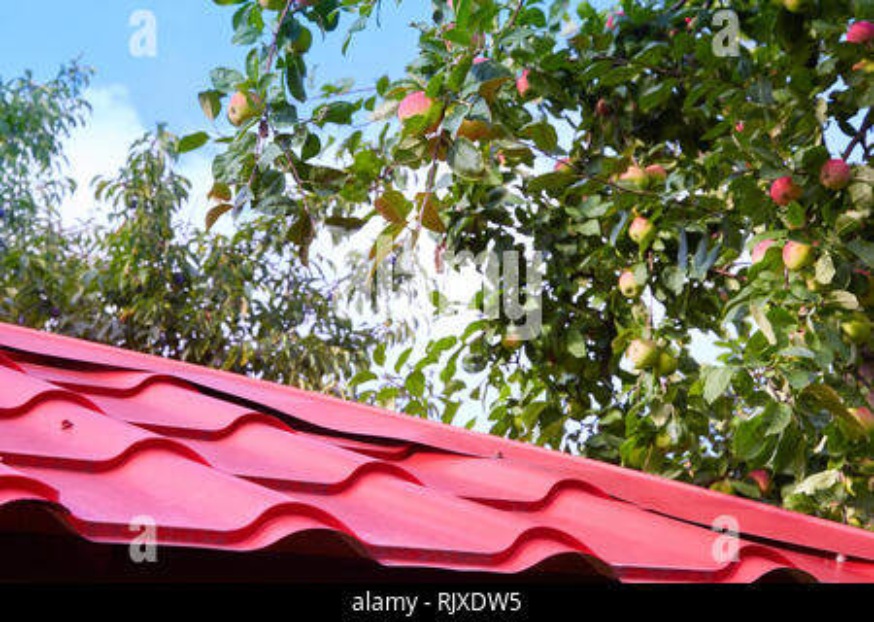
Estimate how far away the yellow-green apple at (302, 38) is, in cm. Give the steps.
Edges: (308, 29), (294, 53)
Real size ≈ 5.8 cm
Size in the image = √((308 - 294)² + (53 - 29)²) = 28 px
Focal length ≈ 1020 px
Depth = focal length · real size / size in the image = 1020 · 5.8 / 28 = 211.3 cm
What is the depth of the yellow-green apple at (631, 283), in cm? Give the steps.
Edges: (629, 270), (629, 297)
Real size ≈ 8.1 cm
Size in the image = 297 - 270 = 27 px
Depth = focal length · real size / size in the image = 1020 · 8.1 / 27 = 306.0 cm
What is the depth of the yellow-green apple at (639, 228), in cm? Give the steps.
Edges: (639, 216), (640, 244)
Real size ≈ 8.2 cm
Size in the image = √((640 - 639)² + (244 - 216)²) = 28 px
Depth = focal length · real size / size in the image = 1020 · 8.2 / 28 = 298.7 cm
